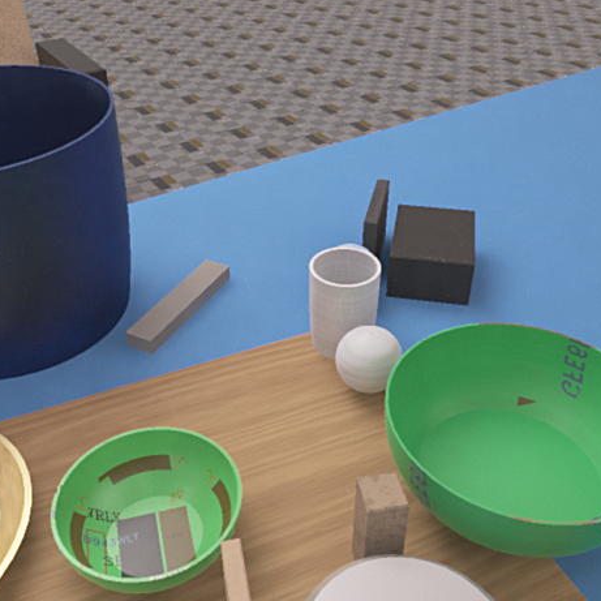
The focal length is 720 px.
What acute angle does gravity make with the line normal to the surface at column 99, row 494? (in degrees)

48 degrees

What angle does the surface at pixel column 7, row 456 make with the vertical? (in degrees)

47 degrees

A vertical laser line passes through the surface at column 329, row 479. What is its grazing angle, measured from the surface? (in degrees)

90 degrees

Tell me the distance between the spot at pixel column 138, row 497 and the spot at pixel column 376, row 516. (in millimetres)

124 millimeters

